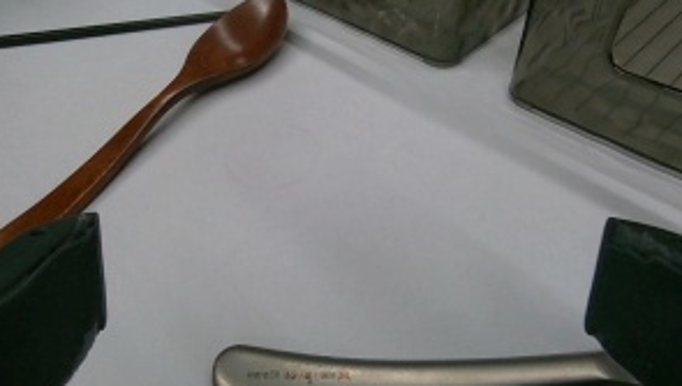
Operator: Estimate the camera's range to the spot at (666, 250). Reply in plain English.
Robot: 0.081 meters.
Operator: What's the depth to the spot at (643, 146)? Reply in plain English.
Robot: The depth is 0.199 meters.
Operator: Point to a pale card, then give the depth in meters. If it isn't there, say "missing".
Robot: missing
